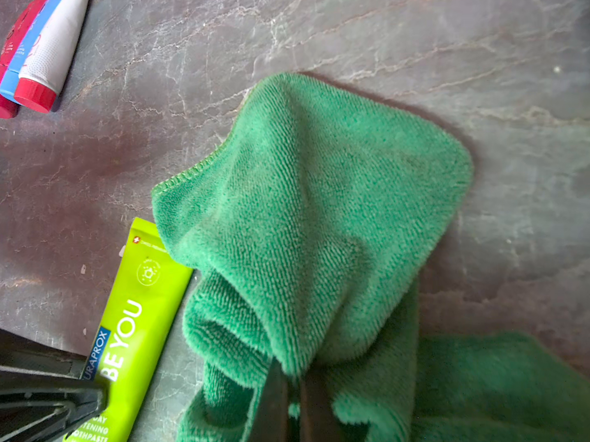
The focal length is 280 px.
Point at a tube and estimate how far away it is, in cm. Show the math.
Position in the image: (151, 283)
Opposite edges: (94, 340), (157, 362)
Size in the image = sqrt((157 - 94)^2 + (362 - 340)^2) = 67 px
Real size ≈ 3.6 cm
Depth = focal length * real size / size in the image = 280 * 3.6 / 67 = 15.0 cm
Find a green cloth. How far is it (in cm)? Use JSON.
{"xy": [307, 219], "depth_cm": 10.9}
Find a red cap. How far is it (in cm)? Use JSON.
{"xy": [33, 94], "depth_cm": 26.2}
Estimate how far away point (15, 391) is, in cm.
12.2
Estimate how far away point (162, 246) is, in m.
0.161
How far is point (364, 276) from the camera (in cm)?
10.2
